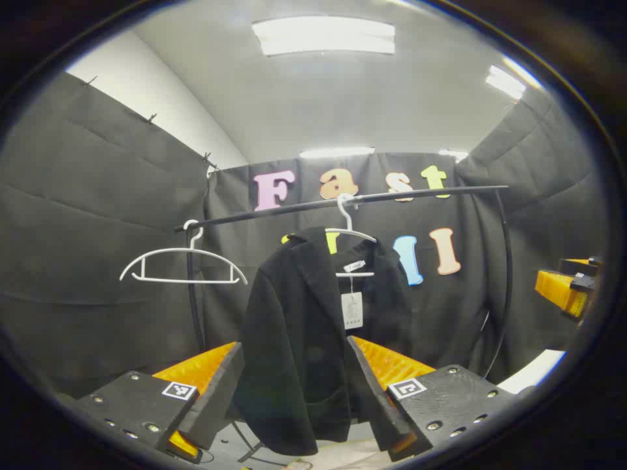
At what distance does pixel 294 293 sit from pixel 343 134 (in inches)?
116.09

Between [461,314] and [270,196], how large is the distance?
1.327 metres

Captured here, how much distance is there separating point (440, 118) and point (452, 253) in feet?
7.411

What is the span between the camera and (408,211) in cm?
110.5

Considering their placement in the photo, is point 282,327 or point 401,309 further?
point 401,309

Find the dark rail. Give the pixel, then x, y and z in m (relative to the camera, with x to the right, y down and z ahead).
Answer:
[345,202], at (0.072, -0.084, 0.461)

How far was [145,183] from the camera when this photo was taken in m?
0.769

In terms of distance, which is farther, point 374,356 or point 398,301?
point 398,301

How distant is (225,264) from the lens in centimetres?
109.6

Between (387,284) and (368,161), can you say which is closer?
(387,284)

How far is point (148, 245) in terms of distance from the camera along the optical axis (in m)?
0.747

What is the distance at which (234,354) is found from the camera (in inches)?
4.68

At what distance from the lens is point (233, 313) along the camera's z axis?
1.002 m

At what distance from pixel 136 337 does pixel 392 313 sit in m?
0.955

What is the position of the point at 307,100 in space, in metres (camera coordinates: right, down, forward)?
(-0.014, -1.907, 2.096)

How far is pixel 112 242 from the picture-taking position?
539 millimetres

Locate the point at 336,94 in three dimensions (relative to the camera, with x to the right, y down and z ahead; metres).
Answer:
(0.326, -1.904, 1.953)

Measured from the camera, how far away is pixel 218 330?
3.195 feet

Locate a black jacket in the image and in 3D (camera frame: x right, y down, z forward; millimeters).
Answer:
(305,339), at (-10, 208, 324)

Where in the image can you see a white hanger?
[349,231]
